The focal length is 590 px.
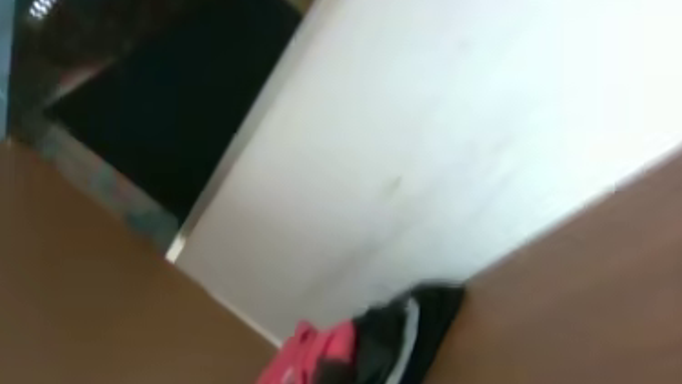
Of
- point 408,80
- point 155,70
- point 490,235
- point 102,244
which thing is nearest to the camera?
point 408,80

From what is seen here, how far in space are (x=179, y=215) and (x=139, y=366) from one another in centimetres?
28.6

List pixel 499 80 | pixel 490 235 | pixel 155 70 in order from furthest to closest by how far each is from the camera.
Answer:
pixel 155 70 > pixel 490 235 > pixel 499 80

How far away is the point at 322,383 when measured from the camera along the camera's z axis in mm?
707

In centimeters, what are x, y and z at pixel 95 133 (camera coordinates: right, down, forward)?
(-45.0, -10.7, 105.2)

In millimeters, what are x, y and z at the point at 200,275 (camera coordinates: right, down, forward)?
(-279, 166, 1147)

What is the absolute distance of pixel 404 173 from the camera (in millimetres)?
782

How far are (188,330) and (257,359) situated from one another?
0.14 m

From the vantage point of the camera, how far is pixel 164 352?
1025mm

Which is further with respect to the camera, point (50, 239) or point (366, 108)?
point (50, 239)

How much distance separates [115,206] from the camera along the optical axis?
112.9cm

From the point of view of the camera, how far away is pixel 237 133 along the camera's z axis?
879 millimetres

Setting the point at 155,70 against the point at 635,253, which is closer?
the point at 635,253

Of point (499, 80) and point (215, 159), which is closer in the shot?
point (499, 80)

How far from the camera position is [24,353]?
2.973 ft

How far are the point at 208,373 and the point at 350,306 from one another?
294mm

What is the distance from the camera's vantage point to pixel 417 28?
25.85 inches

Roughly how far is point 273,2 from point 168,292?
23.70 inches

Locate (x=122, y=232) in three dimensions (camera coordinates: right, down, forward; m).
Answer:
(-0.425, 0.078, 1.114)

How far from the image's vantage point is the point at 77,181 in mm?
1118

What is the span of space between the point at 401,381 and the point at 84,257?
2.135 feet

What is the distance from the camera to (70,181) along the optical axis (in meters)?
1.12

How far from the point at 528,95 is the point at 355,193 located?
0.921 ft
